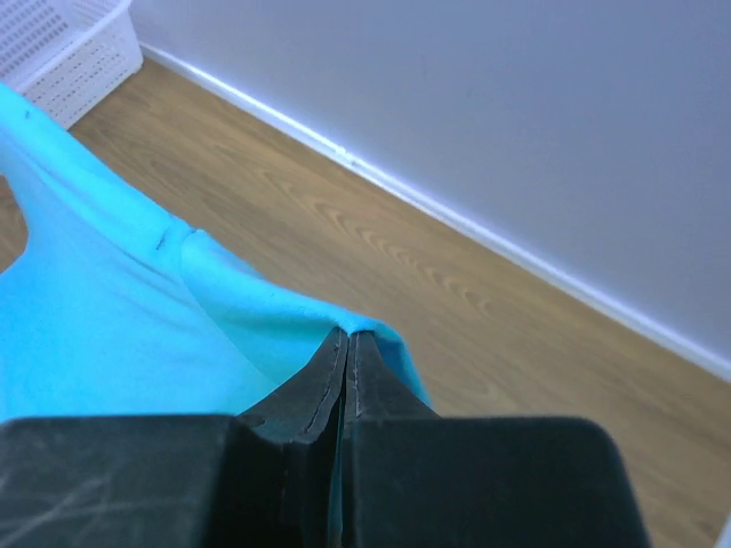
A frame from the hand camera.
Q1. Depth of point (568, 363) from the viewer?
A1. 43.2 centimetres

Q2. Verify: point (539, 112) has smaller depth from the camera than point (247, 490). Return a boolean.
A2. False

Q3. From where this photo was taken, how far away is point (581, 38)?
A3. 27.1 centimetres

